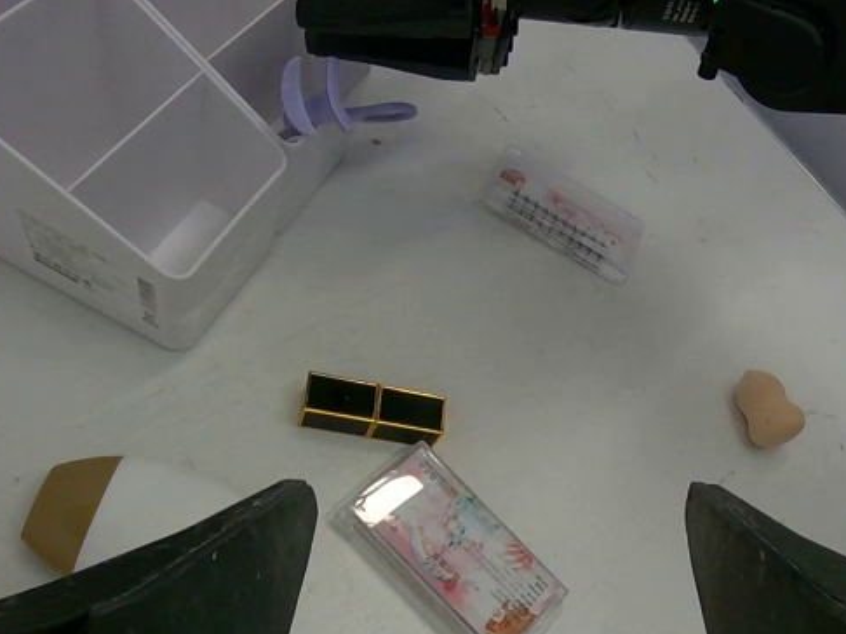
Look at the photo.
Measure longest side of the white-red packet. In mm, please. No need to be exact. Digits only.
118
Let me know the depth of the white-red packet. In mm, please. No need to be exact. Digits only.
504
